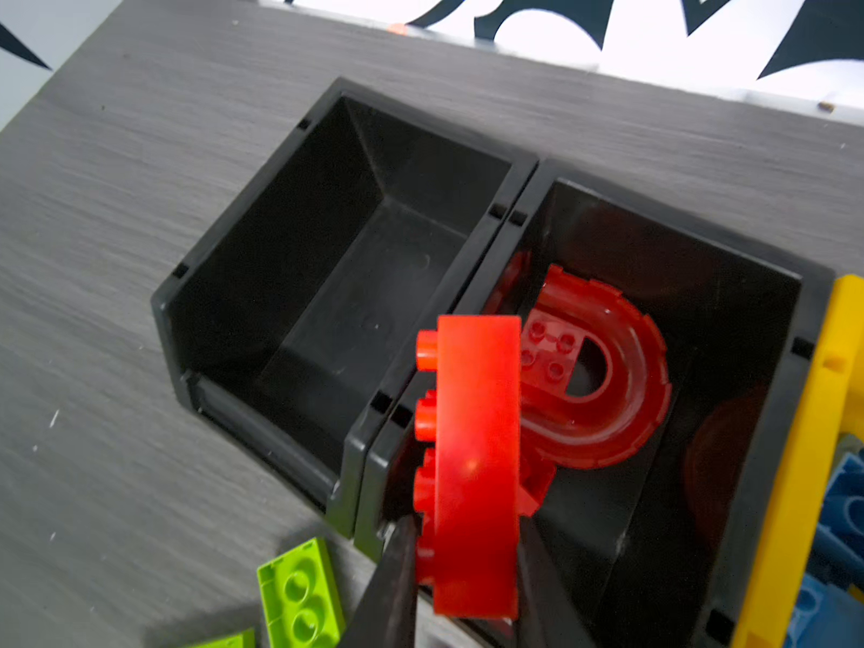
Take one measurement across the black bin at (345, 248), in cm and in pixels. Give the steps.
True size: about 17.9 cm
Edges: (239, 442), (406, 106)
Size in the image = sqrt((406 - 239)^2 + (442 - 106)^2) = 375 px
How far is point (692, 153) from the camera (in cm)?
25.6
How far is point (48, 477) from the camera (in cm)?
22.2
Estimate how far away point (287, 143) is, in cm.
18.4
